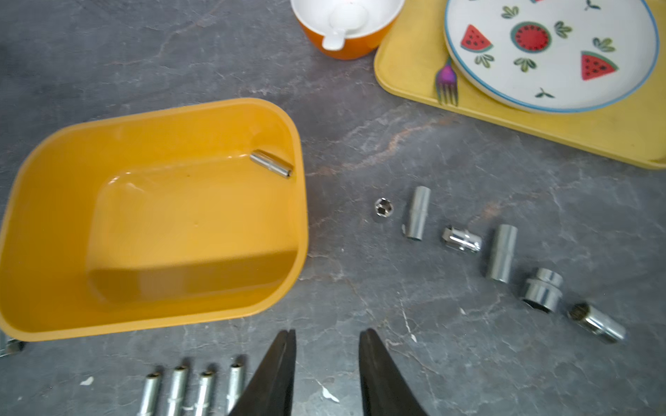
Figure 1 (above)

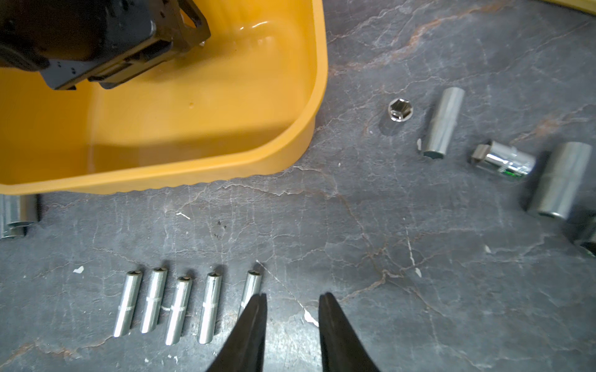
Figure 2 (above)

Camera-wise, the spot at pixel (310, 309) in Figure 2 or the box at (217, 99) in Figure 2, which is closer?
The spot at pixel (310, 309) in Figure 2

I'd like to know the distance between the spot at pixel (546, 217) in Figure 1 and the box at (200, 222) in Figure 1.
13.4 inches

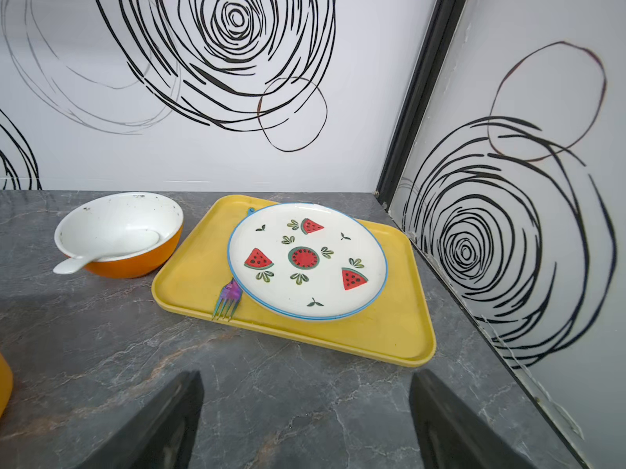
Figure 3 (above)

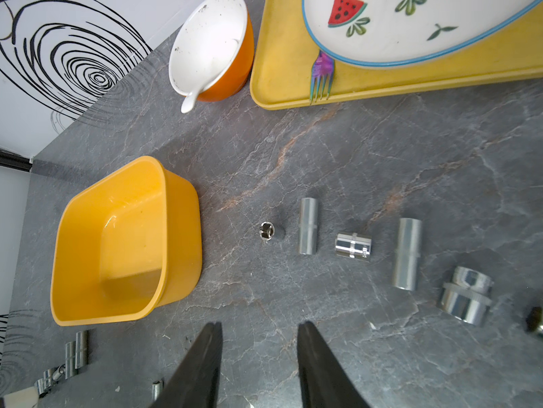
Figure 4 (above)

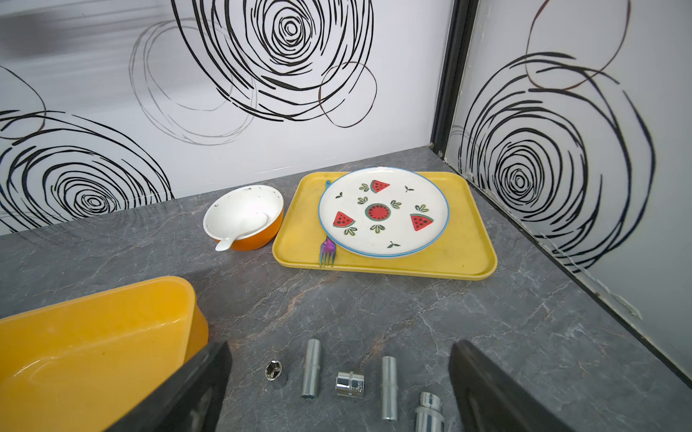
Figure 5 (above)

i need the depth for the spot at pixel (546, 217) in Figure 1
9.0 inches

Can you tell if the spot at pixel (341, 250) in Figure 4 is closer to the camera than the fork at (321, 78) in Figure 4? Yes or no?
Yes

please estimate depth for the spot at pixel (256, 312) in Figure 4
9.0 inches

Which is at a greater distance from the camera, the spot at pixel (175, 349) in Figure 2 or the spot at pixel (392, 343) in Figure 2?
The spot at pixel (175, 349) in Figure 2

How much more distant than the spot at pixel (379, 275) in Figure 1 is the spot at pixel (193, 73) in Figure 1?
2.8 inches

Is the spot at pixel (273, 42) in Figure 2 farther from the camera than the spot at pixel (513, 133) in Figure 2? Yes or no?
Yes

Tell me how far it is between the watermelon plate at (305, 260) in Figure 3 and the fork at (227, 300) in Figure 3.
4.3 inches

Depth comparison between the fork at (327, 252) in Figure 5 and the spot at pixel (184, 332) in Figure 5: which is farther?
The fork at (327, 252) in Figure 5

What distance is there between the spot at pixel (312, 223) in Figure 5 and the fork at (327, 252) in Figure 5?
2.7 inches

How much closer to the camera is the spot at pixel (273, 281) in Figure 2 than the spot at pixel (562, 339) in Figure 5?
3.3 inches

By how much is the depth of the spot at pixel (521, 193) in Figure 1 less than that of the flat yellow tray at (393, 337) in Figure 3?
1.9 inches

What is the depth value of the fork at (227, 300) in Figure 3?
11.2 inches

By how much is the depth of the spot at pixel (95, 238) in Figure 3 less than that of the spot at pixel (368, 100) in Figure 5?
8.6 inches

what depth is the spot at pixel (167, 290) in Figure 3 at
11.2 inches

